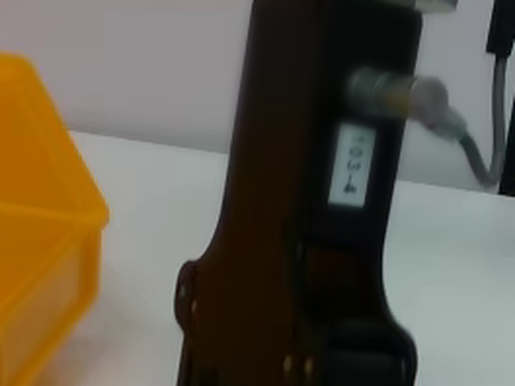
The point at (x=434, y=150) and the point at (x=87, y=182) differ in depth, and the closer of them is the point at (x=87, y=182).
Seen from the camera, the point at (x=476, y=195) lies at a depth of 30.0 inches.
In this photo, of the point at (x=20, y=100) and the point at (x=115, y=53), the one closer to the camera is the point at (x=20, y=100).
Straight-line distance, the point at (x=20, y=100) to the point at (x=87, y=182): 1.6 inches.
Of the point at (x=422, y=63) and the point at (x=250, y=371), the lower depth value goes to the point at (x=250, y=371).
